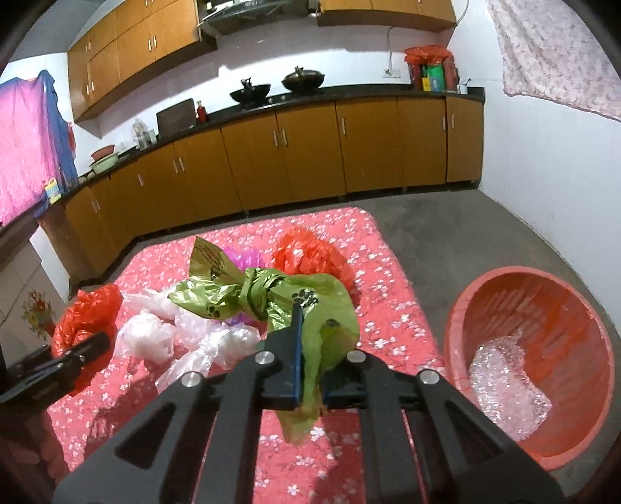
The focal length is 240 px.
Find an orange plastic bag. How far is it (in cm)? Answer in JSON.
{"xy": [300, 252], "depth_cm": 24.3}
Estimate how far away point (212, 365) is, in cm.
19.9
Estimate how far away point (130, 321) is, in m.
0.215
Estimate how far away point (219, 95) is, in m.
1.620
